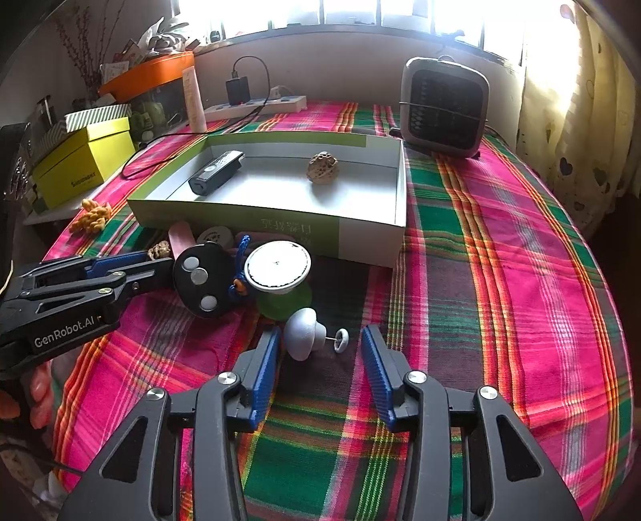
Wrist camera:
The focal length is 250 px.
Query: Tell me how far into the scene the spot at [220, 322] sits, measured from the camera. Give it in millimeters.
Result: 135 mm
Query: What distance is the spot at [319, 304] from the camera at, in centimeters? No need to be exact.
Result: 14 cm
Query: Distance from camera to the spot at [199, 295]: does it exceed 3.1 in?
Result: yes
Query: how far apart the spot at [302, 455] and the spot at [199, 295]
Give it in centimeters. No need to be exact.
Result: 10 cm
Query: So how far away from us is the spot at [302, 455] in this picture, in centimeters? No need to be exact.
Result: 9 cm
